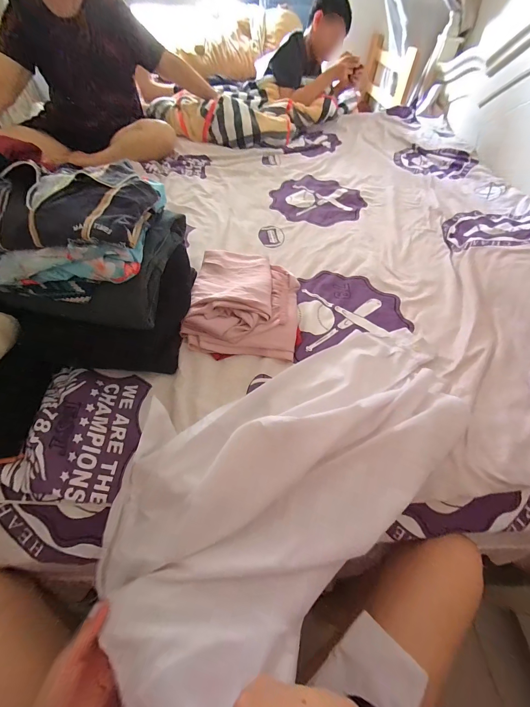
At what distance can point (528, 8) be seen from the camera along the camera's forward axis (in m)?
1.030

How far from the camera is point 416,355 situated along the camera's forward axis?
61.9 centimetres

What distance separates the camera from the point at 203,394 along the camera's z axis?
0.547m

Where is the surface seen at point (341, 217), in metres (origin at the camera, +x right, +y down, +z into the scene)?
(0.252, -0.447, 0.965)

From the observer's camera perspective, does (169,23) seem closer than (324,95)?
No

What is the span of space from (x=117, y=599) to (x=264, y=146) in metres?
1.483

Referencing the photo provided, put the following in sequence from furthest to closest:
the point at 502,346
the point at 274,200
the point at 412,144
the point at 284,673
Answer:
the point at 412,144
the point at 274,200
the point at 502,346
the point at 284,673

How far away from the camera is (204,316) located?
0.593 meters

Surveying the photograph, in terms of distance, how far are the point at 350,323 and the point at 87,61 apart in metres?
1.390

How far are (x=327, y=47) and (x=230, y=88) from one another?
1.549ft

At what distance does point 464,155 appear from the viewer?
1130 mm

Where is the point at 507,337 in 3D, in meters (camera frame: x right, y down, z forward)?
(0.529, -0.035, 0.641)

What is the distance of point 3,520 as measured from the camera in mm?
438

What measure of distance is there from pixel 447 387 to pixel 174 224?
2.067 ft

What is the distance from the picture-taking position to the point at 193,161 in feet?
3.817

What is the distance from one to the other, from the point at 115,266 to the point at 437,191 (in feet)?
3.612

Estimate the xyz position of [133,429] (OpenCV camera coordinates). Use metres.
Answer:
(-0.227, 0.131, 0.507)

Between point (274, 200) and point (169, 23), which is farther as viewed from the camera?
point (169, 23)

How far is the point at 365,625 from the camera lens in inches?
16.52

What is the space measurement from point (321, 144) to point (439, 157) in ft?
1.577

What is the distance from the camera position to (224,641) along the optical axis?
333 millimetres

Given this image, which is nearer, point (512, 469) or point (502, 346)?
point (512, 469)

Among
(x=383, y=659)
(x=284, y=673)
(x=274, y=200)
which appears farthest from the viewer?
(x=274, y=200)
